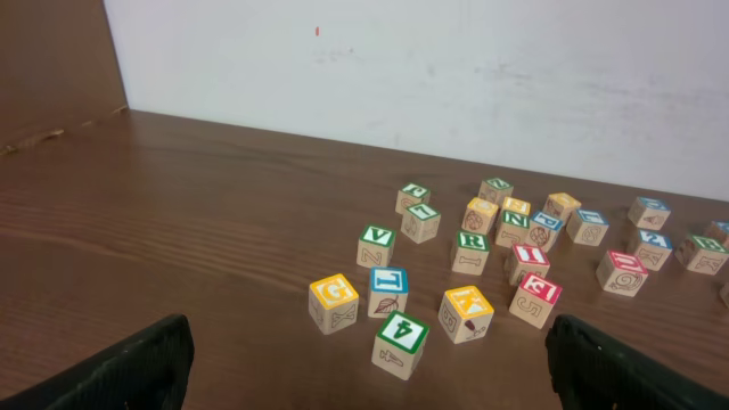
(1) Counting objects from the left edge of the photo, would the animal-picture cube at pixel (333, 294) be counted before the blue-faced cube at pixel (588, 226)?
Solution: yes
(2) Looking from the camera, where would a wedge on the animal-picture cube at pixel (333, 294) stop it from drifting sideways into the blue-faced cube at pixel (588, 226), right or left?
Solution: right
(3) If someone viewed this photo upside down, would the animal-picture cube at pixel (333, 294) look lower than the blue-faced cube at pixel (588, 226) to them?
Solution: no
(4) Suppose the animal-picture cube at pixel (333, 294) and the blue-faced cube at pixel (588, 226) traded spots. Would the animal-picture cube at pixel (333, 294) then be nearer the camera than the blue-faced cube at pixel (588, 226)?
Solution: no
